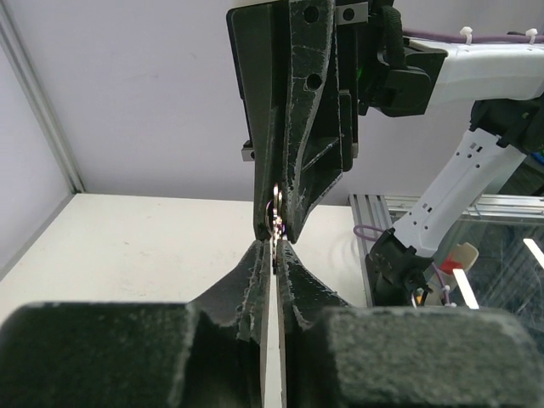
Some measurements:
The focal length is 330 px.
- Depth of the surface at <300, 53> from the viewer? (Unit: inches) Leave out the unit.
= 6
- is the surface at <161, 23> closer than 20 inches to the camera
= no
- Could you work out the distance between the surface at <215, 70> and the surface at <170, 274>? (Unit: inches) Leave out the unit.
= 17
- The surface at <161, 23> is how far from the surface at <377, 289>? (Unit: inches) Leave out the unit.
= 25
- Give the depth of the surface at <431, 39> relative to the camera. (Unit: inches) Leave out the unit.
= 13
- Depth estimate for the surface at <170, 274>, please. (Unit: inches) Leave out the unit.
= 26
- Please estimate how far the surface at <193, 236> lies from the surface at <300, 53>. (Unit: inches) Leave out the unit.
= 24
